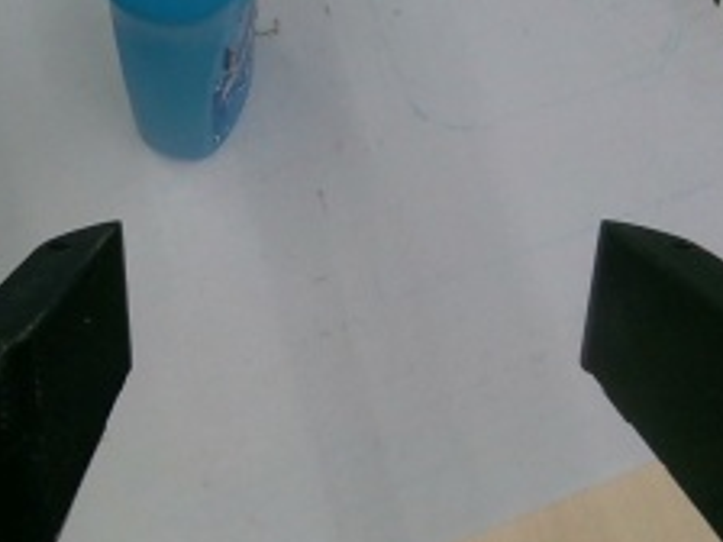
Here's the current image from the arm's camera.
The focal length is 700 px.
straight-line distance the spot at pixel (582, 143) to the spot at pixel (214, 88) (mm): 225
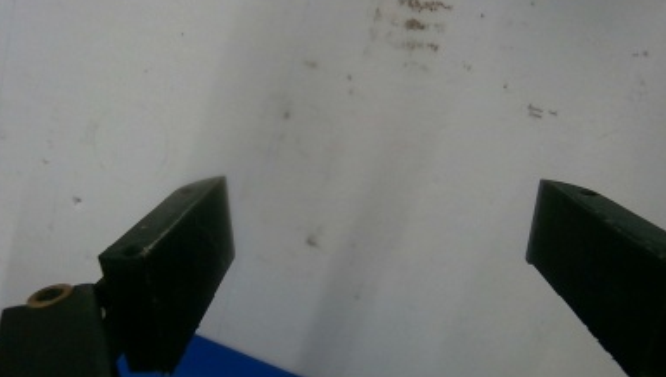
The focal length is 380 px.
straight-line distance the spot at pixel (376, 28) to the spot at pixel (6, 159) (mm): 250
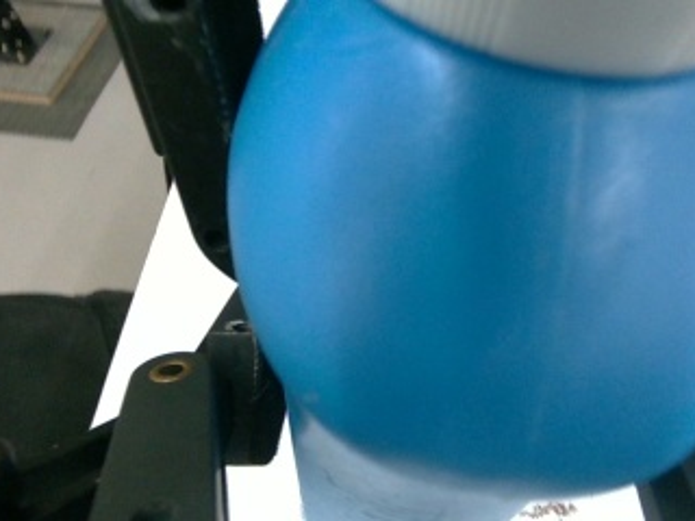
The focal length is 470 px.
straight-line distance the spot at pixel (211, 430) to the spot at pixel (16, 83) (mm): 1714
